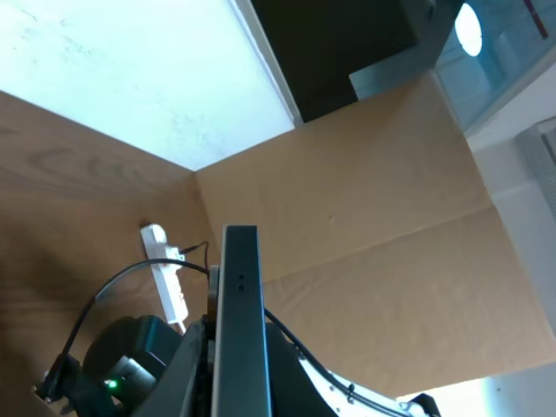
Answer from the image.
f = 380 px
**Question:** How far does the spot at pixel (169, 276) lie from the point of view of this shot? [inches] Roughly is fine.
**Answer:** 31

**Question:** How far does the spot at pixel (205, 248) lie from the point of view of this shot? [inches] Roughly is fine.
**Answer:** 43

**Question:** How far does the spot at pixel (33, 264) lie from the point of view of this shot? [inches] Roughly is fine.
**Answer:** 19

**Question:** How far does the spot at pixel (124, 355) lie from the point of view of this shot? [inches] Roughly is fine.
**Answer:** 11

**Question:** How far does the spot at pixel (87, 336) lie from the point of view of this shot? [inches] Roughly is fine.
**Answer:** 21

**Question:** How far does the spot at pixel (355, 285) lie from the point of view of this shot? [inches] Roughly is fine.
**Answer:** 42

